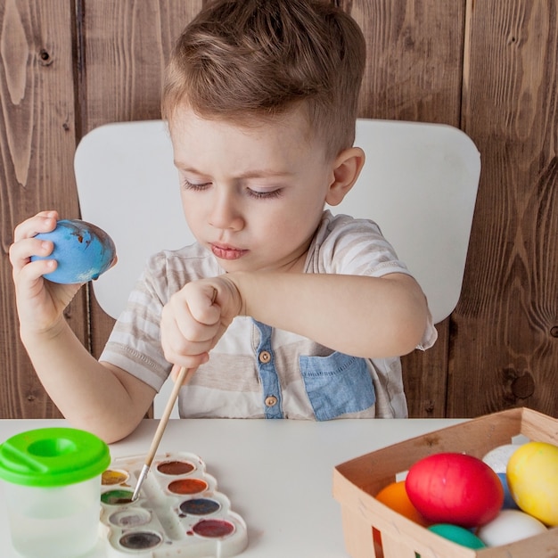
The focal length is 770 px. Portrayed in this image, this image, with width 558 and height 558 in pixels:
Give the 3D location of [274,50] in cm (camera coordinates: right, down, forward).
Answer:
(-1, -28, 93)

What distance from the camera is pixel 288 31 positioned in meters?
0.95

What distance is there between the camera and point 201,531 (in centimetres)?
64

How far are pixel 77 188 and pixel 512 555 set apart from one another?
1027mm

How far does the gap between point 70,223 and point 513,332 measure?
102cm

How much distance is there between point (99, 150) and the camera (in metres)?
1.29

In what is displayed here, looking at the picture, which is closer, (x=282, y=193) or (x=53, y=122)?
(x=282, y=193)

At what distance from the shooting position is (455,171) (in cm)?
129

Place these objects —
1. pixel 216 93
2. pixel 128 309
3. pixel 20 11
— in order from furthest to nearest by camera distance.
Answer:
1. pixel 20 11
2. pixel 128 309
3. pixel 216 93

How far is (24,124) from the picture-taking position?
142 centimetres

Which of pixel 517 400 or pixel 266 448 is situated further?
pixel 517 400

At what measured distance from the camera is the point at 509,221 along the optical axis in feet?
4.90

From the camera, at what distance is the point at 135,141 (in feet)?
4.24

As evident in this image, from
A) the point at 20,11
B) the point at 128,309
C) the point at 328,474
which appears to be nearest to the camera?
the point at 328,474

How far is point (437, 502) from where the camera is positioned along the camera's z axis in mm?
584

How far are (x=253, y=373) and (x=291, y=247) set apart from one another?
0.75 feet

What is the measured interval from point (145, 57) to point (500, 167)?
2.28ft

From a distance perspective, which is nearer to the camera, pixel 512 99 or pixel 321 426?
pixel 321 426

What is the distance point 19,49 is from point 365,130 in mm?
648

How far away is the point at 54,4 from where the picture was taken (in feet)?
4.51

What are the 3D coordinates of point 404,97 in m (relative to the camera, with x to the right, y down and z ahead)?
(0.23, -0.34, 1.42)

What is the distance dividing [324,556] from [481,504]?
0.45ft

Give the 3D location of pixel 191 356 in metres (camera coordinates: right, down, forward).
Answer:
(-0.08, 0.07, 0.71)
